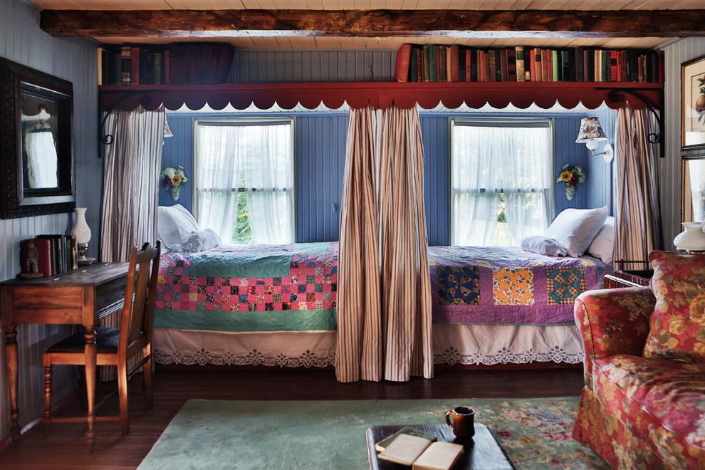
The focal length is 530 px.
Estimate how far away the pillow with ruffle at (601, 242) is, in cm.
444.1
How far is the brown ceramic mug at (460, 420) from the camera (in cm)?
193.6
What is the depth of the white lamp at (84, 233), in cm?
357.4
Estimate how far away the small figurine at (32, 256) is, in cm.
307.6
